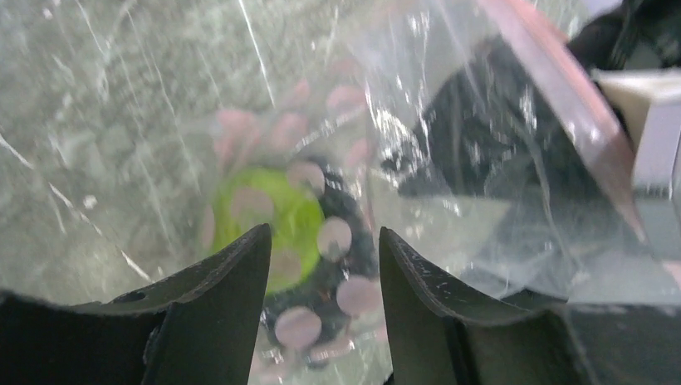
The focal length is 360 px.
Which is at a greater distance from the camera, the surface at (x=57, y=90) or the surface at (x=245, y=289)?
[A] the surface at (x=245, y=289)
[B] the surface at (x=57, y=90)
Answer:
B
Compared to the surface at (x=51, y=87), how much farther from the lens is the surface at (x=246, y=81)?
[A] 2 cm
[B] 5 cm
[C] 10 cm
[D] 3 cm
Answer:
B
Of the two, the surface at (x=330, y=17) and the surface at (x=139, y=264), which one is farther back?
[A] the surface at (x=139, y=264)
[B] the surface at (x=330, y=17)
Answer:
B
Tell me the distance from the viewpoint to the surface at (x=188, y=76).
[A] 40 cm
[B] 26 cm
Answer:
B
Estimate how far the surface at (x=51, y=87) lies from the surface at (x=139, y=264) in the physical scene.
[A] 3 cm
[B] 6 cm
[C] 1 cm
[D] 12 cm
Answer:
D
